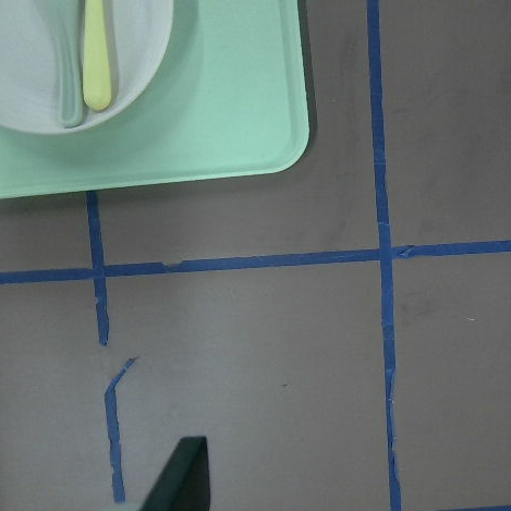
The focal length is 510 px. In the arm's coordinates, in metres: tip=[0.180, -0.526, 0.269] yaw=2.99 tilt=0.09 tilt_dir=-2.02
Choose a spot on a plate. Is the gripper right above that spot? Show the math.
Plate: at (12, 51)
Where the gripper would land: (330, 325)
Gap right in the picture ≈ -0.254 m
Gap up in the picture ≈ 0.234 m
Picture right, in the arm's axes = (cos(yaw), sin(yaw)) = (cos(2.99), sin(2.99)) = (-0.989, 0.151)
Picture up, in the arm's axes = (-sin(yaw), cos(yaw)) = (-0.151, -0.989)
Move = gap right * picture right + gap up * picture up = -0.254 * (-0.989, 0.151) + 0.234 * (-0.151, -0.989) = (0.216, -0.270) m
Target = tip + move = (0.180, -0.526) + (0.216, -0.270) = (0.396, -0.796) m
Length of the move = sqrt(0.216^2 + (-0.270)^2) = 0.346 m
Lined up (within 0.02 m)? 0.346 >= 0.02, so no
